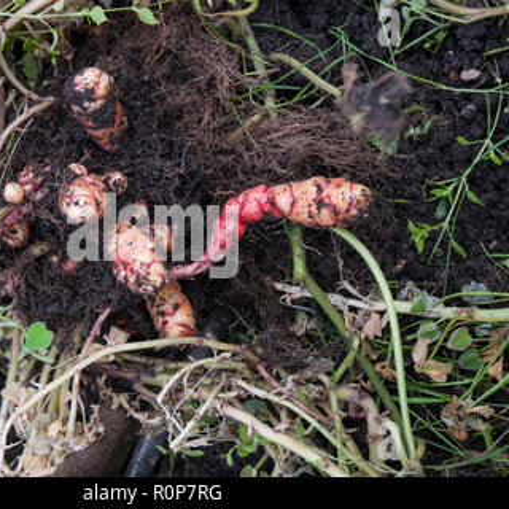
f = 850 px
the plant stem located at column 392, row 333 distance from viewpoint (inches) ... 16.9
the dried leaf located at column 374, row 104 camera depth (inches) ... 16.0
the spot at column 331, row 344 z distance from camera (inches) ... 18.7
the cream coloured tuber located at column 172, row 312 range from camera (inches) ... 18.7
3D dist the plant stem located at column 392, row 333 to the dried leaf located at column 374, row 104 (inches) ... 4.5
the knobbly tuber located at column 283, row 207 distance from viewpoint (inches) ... 17.7
